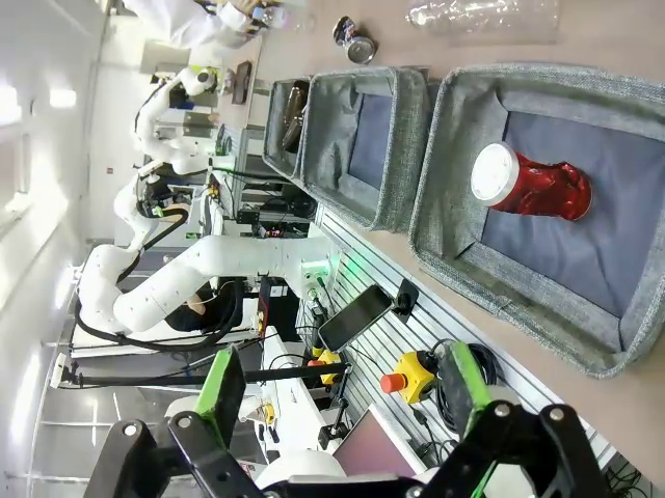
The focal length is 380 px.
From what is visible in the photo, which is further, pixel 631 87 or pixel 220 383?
pixel 631 87

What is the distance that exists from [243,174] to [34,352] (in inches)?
110.28

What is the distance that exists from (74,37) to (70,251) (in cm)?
261.3

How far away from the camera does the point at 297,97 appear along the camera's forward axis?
85.0 cm

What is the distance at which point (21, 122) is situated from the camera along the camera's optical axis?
2322 mm

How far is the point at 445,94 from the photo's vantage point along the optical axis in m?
0.377

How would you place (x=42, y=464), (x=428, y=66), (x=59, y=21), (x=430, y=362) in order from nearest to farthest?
(x=428, y=66) → (x=430, y=362) → (x=42, y=464) → (x=59, y=21)

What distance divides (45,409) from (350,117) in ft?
12.106

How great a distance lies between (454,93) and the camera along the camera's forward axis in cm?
37.8

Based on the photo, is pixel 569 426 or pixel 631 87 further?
pixel 631 87

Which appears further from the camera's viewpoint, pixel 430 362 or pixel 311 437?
pixel 311 437

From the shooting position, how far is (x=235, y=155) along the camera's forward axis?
90.81 inches

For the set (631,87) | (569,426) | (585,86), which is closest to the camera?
(569,426)

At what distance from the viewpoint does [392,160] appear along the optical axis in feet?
1.503

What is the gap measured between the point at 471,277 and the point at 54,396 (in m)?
3.826

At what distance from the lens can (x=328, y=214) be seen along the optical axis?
1132 millimetres

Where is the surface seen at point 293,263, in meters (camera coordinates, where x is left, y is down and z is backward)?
(0.113, 0.020, -1.070)

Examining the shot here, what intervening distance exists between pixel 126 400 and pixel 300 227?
2277 millimetres

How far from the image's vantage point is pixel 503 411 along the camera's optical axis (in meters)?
0.097

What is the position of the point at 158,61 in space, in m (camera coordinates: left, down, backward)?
(2.446, -2.725, -4.396)

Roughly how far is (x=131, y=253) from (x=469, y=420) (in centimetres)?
120.6

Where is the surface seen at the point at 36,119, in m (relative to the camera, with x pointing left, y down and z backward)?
(2.815, -1.297, -2.619)

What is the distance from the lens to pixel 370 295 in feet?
2.533
